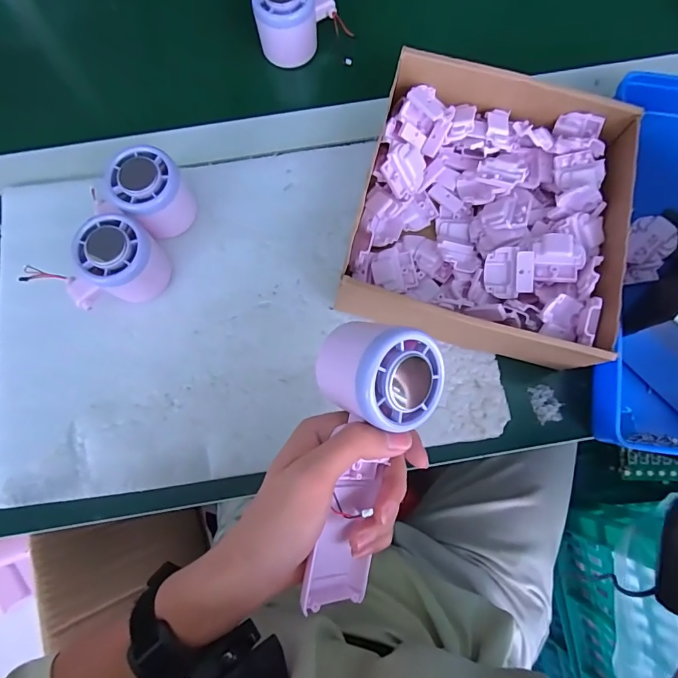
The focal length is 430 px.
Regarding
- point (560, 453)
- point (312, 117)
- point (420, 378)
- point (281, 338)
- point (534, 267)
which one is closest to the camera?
point (420, 378)

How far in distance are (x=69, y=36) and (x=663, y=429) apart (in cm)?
106.9

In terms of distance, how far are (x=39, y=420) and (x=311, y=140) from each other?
35.2 centimetres

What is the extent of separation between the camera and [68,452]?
13.43 inches

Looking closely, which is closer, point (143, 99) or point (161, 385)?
point (161, 385)

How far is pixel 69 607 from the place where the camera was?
418mm

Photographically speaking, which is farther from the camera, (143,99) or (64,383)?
(143,99)

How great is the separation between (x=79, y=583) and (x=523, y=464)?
0.497 metres

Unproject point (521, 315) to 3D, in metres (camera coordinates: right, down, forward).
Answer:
(0.131, -0.017, 0.309)

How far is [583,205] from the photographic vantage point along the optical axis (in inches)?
13.50

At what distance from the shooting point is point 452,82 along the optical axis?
13.80 inches

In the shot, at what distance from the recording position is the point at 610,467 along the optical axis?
658 millimetres

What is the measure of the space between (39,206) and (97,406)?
0.697 feet

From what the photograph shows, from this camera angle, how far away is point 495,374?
1.152 feet

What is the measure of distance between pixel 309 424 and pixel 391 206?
0.199 meters

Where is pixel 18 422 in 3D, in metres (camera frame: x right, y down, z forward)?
(-0.259, 0.067, 0.348)

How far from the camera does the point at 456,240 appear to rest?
36.1 centimetres

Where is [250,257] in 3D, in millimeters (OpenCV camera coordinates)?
(-76, -70, 371)

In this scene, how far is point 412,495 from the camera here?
572 mm

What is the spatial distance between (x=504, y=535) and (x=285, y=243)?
0.392 m

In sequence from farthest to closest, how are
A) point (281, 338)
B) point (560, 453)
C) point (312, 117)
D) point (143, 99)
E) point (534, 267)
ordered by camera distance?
point (143, 99)
point (560, 453)
point (312, 117)
point (281, 338)
point (534, 267)

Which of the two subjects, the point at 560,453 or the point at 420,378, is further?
the point at 560,453

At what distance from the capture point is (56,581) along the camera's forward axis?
419mm
